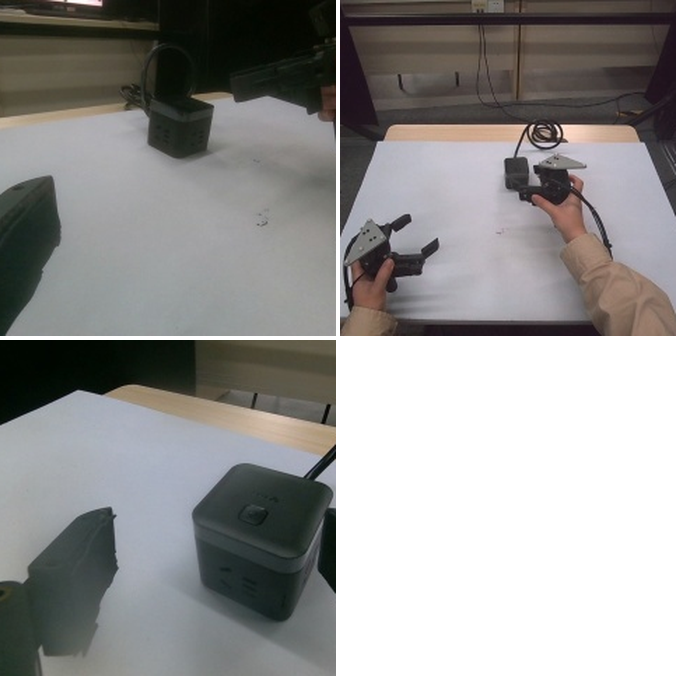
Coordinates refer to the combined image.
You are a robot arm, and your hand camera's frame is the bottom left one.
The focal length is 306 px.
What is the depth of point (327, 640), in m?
0.157
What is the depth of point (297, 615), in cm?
16.9
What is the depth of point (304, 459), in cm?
27.9
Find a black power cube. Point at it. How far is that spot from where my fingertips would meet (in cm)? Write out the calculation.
Where the fingertips would meet: pixel (214, 525), depth ≈ 11.2 cm
Black power cube: pixel (261, 535), depth ≈ 14.0 cm
Forward = object depth - fingertip depth = 14.0 - 11.2 = 2.8 cm
Right of the fingertips ≈ 2.4 cm
Down from the fingertips ≈ 0.6 cm
Total distance = √(forward² + right² + down²) = √(2.8² + 2.4² + 0.6²) = 3.7 cm
